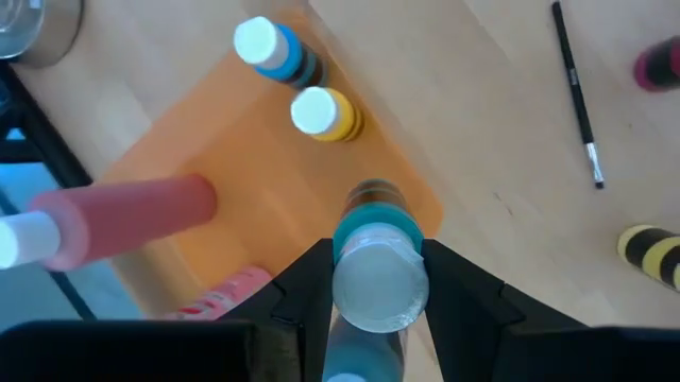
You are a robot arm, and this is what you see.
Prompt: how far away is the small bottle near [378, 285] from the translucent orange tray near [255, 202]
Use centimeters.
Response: About 24.8 centimeters.

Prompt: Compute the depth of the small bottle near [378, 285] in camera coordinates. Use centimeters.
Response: Looks like 9.3 centimeters.

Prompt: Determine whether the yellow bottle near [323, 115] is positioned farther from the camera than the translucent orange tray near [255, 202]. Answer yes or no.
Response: No.

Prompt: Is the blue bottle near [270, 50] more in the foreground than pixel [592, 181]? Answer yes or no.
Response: Yes.

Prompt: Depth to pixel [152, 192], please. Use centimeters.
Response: 26.2 centimeters.

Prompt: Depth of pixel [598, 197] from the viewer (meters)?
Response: Roughly 0.258 meters.

